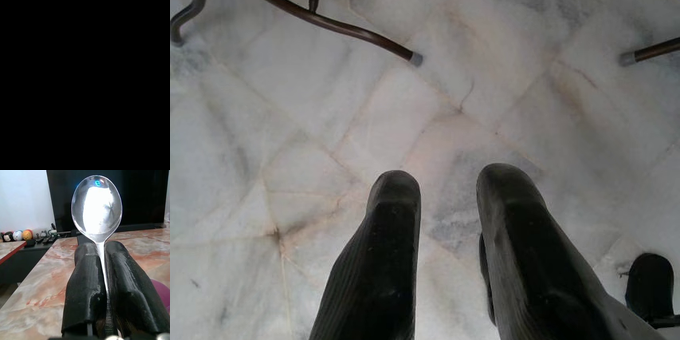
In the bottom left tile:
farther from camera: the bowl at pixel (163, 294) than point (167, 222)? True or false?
False.
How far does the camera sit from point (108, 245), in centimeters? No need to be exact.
Roughly 10 cm from the viewpoint.
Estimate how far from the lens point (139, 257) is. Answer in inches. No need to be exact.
The camera is 20 in from point (139, 257).
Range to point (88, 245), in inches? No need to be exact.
Roughly 4 in.
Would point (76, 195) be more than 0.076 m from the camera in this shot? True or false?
True.
